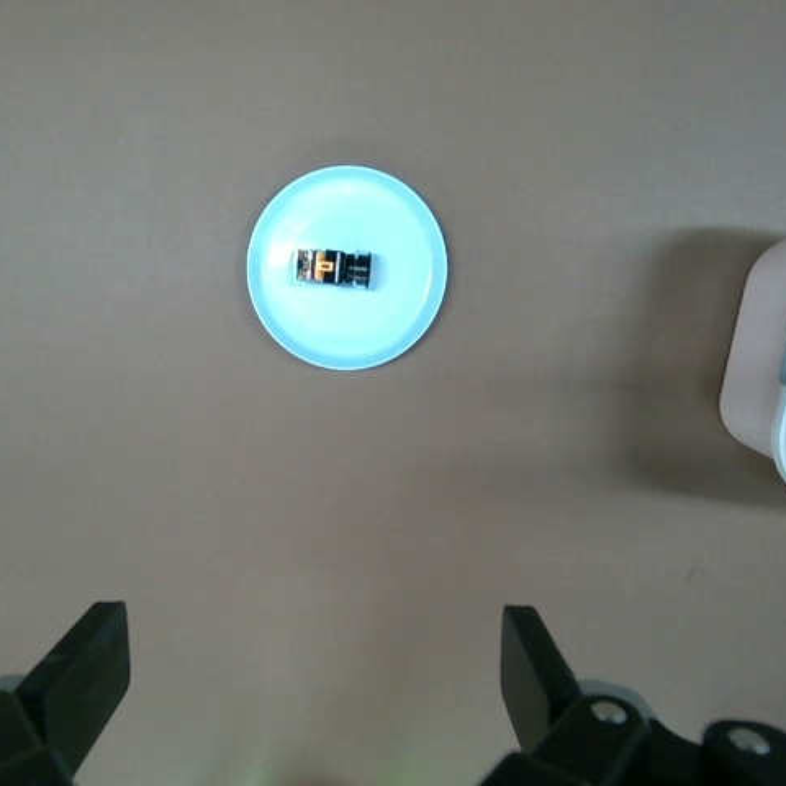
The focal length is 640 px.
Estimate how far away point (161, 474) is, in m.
0.64
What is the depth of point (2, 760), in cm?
8.8
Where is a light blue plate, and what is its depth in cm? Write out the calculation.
Location: (344, 208)
Edge pixels: (347, 166), (347, 369)
Size in the image = 369 − 166 = 203 px
Actual size ≈ 18.6 cm
Depth = focal length × actual size / size in the image = 640 × 18.6 / 203 = 58.6 cm
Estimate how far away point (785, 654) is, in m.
0.65
